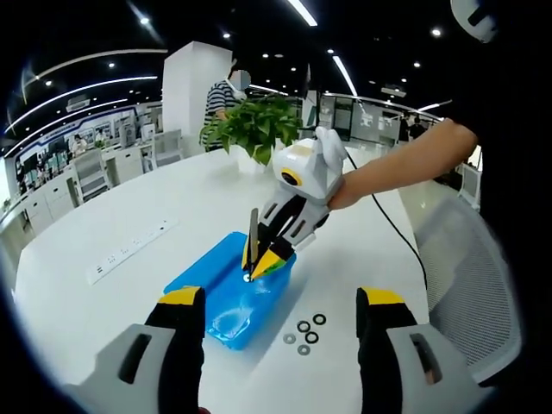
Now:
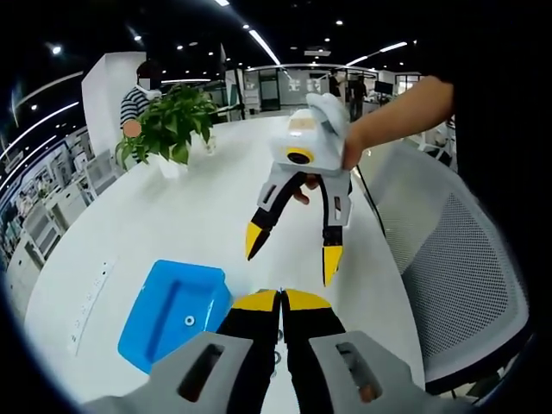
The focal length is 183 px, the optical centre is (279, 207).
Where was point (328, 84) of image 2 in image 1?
[398, 126]
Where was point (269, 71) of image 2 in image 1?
[345, 100]
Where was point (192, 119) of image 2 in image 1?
[281, 128]
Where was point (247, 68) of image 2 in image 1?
[325, 92]
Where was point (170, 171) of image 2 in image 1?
[246, 166]
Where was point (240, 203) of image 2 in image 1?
hidden
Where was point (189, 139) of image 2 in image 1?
[274, 144]
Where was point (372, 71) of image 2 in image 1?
[441, 120]
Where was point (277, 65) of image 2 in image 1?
[353, 95]
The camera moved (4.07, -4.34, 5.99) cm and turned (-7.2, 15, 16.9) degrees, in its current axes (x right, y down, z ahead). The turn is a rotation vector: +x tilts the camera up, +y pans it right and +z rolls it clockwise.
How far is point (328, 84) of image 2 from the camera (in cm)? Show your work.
Same point in image 1: (398, 126)
Lens distortion: too large to triangulate
Estimated depth ≈ 476.6 cm
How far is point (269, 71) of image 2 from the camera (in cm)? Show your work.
Same point in image 1: (345, 100)
Lens distortion: too large to triangulate
Estimated depth ≈ 476.2 cm
